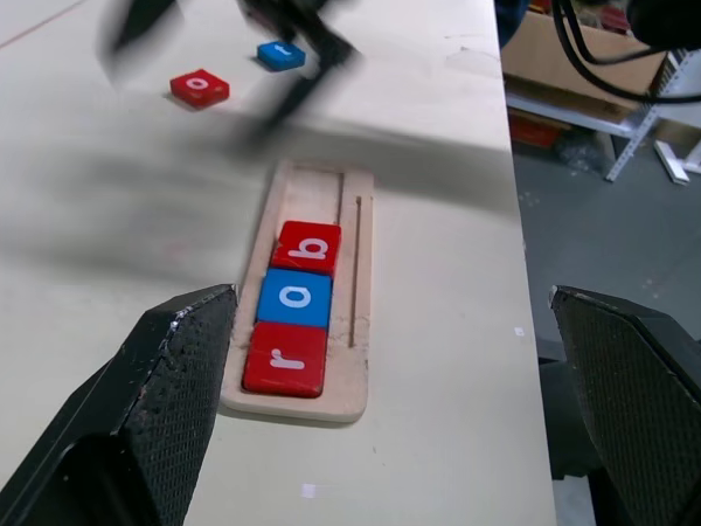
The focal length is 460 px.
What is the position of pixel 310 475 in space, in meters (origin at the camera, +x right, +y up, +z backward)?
(-0.015, -0.079, -0.170)

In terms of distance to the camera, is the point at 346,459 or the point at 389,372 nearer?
the point at 346,459

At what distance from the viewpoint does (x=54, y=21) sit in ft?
1.220

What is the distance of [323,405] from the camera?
0.183m

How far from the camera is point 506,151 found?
354 mm

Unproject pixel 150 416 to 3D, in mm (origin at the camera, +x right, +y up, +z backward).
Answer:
(-28, -21, -64)

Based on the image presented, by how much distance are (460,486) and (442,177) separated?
0.200 metres

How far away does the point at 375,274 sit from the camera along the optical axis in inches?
9.54

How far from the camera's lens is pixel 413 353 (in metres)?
0.213

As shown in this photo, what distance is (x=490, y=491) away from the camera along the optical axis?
177mm

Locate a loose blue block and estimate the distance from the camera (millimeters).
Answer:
[280,56], 375 millimeters

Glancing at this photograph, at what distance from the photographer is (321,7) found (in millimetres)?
224

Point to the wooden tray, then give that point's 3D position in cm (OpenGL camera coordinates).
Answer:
(331, 196), at (-1.1, 3.9, -27.4)

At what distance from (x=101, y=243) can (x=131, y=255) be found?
0.66 inches

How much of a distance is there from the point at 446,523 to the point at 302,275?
12.0cm

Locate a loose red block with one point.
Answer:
(200, 89)

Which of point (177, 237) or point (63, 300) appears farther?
point (177, 237)

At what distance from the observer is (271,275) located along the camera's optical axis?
21.8 centimetres

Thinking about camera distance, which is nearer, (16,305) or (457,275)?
(16,305)

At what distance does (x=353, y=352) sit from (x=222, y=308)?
0.371 ft
